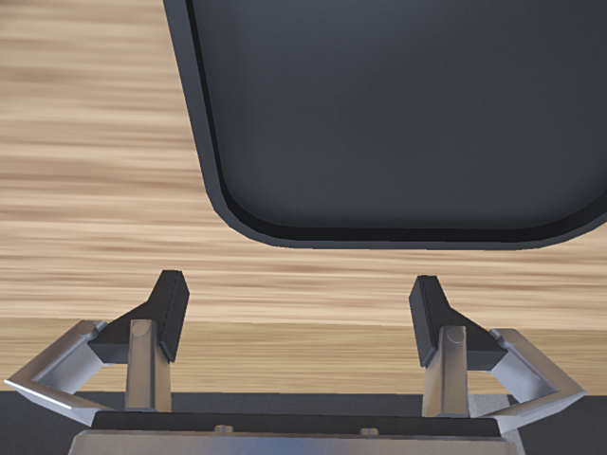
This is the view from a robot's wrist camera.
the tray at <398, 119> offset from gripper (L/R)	Right 3.2 cm.
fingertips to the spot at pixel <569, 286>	16.1 cm.
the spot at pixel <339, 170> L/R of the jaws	Right.
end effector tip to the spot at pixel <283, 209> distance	4.1 cm.
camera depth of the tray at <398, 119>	13.5 cm.
